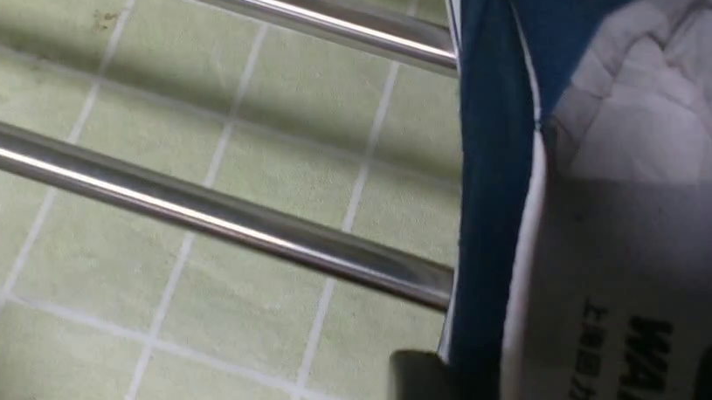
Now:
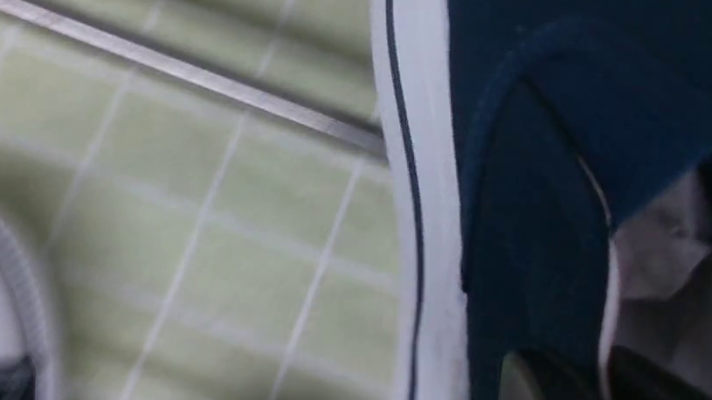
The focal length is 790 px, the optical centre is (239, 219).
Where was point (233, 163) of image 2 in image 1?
[185, 276]
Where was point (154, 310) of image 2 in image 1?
out of view
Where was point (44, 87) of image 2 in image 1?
out of view
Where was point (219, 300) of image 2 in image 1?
out of view
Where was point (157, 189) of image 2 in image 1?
[94, 313]
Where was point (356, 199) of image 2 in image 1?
[336, 313]
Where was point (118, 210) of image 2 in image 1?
[46, 343]
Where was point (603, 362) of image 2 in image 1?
on the gripper
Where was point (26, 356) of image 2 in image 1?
out of view
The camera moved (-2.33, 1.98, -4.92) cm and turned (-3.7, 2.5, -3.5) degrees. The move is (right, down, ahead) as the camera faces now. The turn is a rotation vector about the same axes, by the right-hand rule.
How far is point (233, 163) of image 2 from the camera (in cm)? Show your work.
Same point in image 1: (185, 276)
Lens distortion: small
Without the rotation = (185, 276) rotated by (3.7, -2.5, 3.5) degrees = (149, 221)
Parallax in x = 149 - 233 = -84 px
Pixels from centre = 149 - 239 = -90 px
Depth = (focal length * move right - pixels from centre * move ahead) / parallax = (790 * (-2.33) - (-90) * (-4.92)) / (-84) = (-1840.7 - 442.8) / (-84) = -2283.5 / (-84) = 27.2 cm
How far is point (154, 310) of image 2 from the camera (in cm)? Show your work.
Same point in image 1: out of view, so can't triangulate
Estimated depth ≈ 26.1 cm
